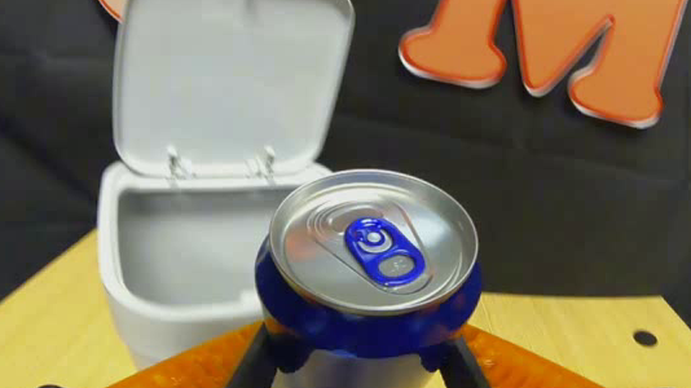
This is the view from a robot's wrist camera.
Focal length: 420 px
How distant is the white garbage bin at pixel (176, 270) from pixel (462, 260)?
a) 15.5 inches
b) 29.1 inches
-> a)
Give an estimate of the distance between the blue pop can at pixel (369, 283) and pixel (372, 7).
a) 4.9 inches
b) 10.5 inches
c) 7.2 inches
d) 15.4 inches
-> d)
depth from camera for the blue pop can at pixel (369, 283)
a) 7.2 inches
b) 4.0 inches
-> b)
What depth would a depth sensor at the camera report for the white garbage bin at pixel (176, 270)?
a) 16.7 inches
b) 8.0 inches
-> a)
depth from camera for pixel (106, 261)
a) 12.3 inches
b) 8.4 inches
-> b)
